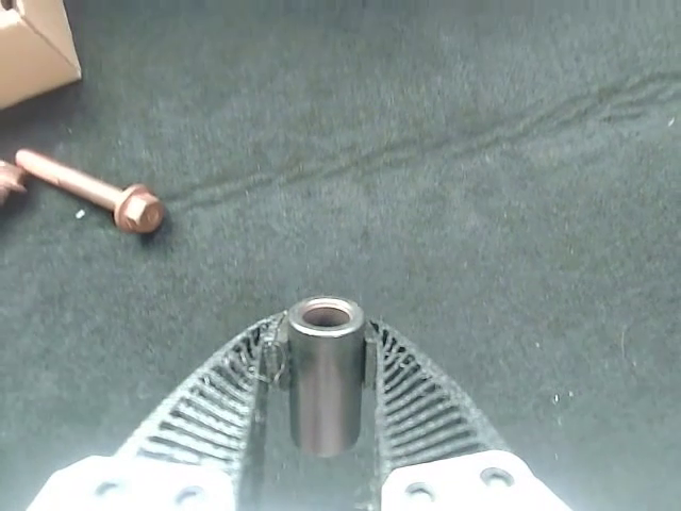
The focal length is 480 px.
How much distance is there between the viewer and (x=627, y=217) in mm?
193

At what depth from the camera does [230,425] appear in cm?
9.0

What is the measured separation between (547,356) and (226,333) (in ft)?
0.415

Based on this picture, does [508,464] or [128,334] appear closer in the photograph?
[508,464]

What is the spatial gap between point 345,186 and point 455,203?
0.048 m

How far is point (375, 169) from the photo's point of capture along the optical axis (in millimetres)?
211

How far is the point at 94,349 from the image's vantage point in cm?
20.3

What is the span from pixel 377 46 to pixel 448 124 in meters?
0.051

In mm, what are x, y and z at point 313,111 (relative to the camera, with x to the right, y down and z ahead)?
(-11, -62, 220)

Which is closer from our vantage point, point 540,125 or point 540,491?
point 540,491

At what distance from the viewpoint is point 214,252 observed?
209mm

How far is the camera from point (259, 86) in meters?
0.225

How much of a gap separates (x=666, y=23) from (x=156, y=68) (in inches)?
9.20

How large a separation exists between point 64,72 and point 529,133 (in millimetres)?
213

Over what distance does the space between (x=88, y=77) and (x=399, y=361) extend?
214 mm

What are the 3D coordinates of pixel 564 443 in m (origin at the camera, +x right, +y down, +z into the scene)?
(0.082, 0.071, 0.176)

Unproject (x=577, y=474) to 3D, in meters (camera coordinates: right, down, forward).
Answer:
(0.085, 0.080, 0.172)

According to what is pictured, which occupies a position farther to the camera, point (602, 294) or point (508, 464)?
point (602, 294)

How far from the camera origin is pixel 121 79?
233 mm

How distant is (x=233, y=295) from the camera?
20.3cm

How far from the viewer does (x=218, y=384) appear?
0.326 feet
